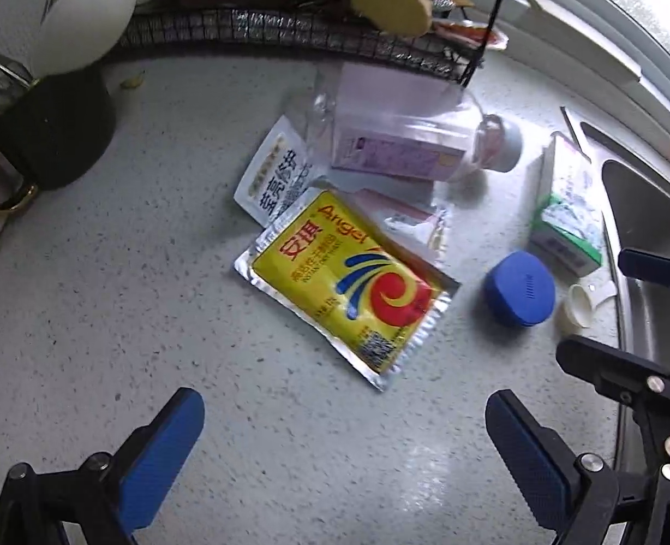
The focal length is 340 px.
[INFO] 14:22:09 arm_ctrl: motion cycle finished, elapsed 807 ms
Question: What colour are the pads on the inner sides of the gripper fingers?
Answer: Dark blue.

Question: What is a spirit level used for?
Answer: A spirit level is used to check whether a surface is perfectly horizontal or vertical.

Question: Estimate the distance from the camera to the speckled counter at x=119, y=307.
Answer: Somewhere near 162 mm.

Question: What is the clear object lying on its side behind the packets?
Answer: It is a transparent plastic bottle with a label.

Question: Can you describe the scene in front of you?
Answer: I'm looking at a speckled kitchen counter next to a metal sink. Several packets and a clear plastic bottle lie in the middle, with a box and a round lid nearer the sink. A dark pot and a wire basket are along the far side, and gripper fingers show at the edges of the view.

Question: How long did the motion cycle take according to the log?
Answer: The motion cycle took 807 ms.

